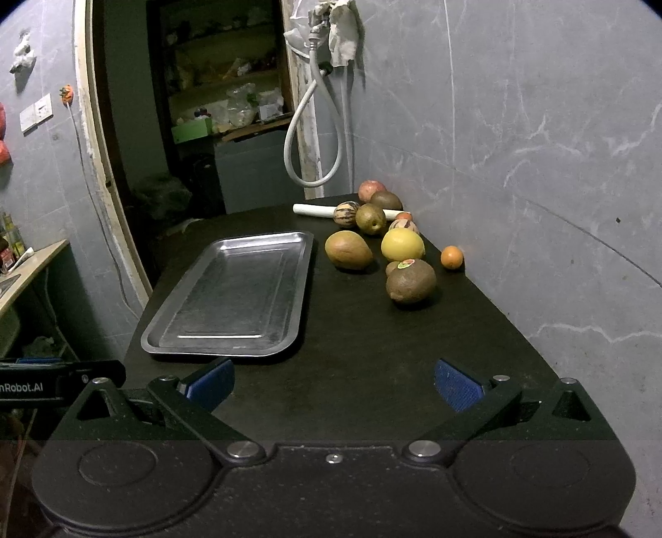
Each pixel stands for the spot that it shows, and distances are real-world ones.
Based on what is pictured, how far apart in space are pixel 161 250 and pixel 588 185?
203.5cm

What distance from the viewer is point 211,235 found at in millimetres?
625

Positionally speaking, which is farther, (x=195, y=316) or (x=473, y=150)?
(x=195, y=316)

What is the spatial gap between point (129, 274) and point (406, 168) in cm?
103.0

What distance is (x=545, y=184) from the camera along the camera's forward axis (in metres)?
0.239

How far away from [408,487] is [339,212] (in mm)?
541

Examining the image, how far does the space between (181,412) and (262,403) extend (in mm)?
220

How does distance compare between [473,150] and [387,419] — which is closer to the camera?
[387,419]

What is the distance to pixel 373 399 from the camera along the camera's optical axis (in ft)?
0.877

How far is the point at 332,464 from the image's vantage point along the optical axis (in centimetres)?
5.1

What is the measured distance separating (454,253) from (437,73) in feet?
0.883

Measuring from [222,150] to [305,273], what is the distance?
1.027 m

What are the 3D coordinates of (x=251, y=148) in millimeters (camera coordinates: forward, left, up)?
(1203, 361, 582)

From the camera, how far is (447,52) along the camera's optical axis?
0.311 m

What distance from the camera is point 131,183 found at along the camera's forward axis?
5.331 feet

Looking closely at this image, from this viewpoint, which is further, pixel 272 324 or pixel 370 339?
pixel 272 324

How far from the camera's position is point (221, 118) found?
6.024 ft

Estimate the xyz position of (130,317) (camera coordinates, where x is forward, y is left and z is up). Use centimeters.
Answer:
(106.9, 84.5, -13.2)

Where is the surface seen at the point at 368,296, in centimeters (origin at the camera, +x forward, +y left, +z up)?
(40.2, -4.2, -1.5)

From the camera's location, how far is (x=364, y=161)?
79.6cm

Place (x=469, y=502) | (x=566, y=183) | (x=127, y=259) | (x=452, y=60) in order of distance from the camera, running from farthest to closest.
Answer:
(x=127, y=259) → (x=452, y=60) → (x=566, y=183) → (x=469, y=502)

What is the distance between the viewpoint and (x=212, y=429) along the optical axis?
0.203 ft

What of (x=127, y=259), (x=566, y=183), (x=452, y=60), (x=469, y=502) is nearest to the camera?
(x=469, y=502)
